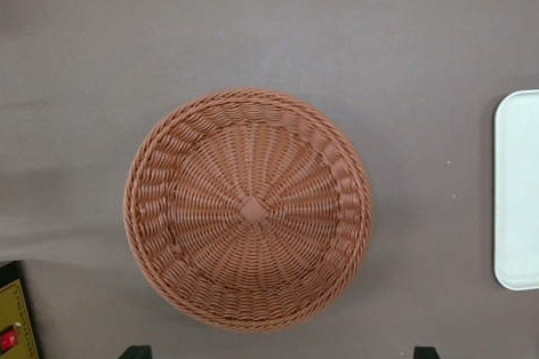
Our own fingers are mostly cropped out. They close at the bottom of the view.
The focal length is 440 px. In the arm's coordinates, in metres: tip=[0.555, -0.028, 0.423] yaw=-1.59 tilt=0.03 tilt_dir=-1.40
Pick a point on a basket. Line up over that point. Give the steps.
Basket: pixel (250, 209)
Spot straight below the gripper: (299, 201)
Error right in the picture ~ -0.062 m
Error up in the picture ~ -0.009 m
Picture right, in the arm's axes = (cos(yaw), sin(yaw)) = (cos(-1.59), sin(-1.59)) = (-0.019, -1.000)
Picture up, in the arm's axes = (-sin(yaw), cos(yaw)) = (1.000, -0.019)
Move = error right * picture right + error up * picture up = -0.062 * (-0.019, -1.000) + (-0.009) * (1.000, -0.019) = (-0.008, 0.062) m
Goal = tip + move = (0.555, -0.028) + (-0.008, 0.062) = (0.547, 0.034) m
Length of the move = sqrt((-0.008)**2 + 0.062**2) = 0.063 m
Lined up before moving (within 0.02 m)? 0.063 >= 0.02, so no
